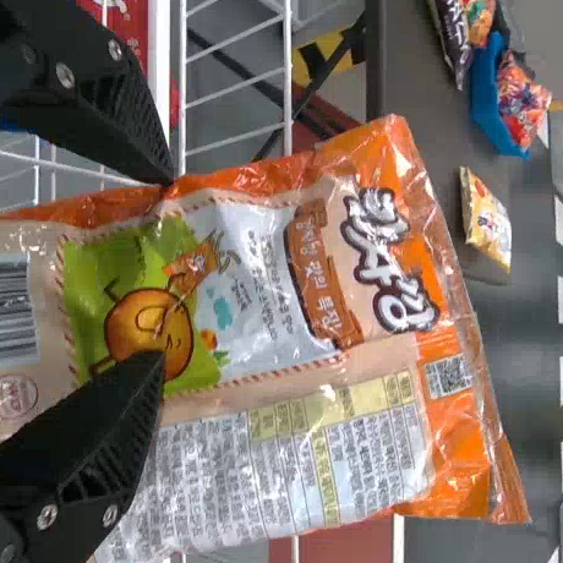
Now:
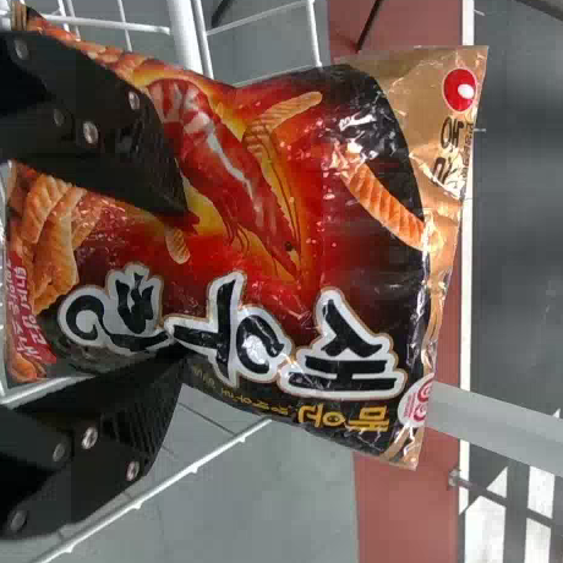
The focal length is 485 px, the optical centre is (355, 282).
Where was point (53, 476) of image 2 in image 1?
on the gripper
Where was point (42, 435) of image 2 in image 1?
on the gripper
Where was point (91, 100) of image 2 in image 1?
moved
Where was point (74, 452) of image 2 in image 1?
on the gripper
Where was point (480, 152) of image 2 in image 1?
hidden
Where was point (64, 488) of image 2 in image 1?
on the gripper
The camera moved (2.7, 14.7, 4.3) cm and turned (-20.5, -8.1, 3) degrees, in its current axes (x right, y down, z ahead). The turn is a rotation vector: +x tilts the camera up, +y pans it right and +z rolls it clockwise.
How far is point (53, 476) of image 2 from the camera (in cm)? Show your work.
Match in image 1: it moves with the camera, so can't triangulate
Depth by eye: about 11.2 cm
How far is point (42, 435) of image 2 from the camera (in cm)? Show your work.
Match in image 1: it moves with the camera, so can't triangulate
Depth by eye: about 11.0 cm
